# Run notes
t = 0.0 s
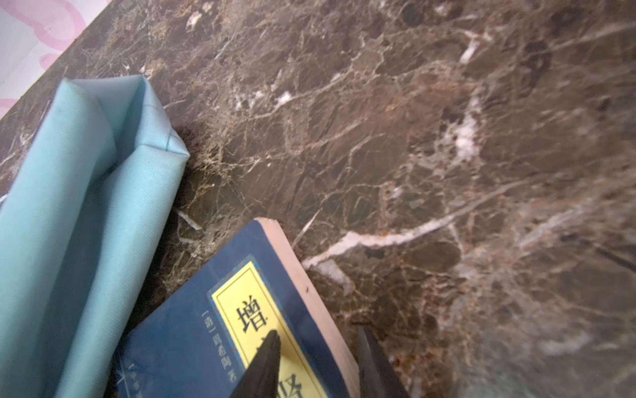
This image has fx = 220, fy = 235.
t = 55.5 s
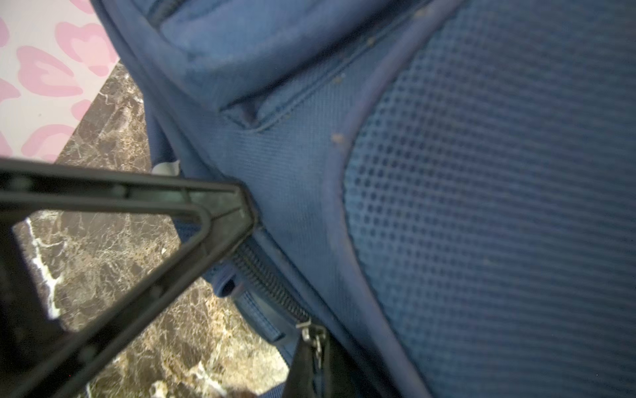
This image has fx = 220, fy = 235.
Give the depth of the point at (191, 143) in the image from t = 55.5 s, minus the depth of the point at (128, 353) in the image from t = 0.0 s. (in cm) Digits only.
-4.7

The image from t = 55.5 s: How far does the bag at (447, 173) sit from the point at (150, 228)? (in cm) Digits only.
24.0

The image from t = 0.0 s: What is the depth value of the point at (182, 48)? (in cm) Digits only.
17.0

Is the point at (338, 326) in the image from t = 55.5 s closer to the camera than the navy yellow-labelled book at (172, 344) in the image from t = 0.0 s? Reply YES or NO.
YES.

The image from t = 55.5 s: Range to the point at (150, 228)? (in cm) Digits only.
20.5

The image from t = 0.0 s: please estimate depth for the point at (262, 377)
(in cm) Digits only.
6.5

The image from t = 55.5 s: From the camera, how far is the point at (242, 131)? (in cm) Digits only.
6.6

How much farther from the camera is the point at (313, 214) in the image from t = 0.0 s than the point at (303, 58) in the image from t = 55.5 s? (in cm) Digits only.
6.3

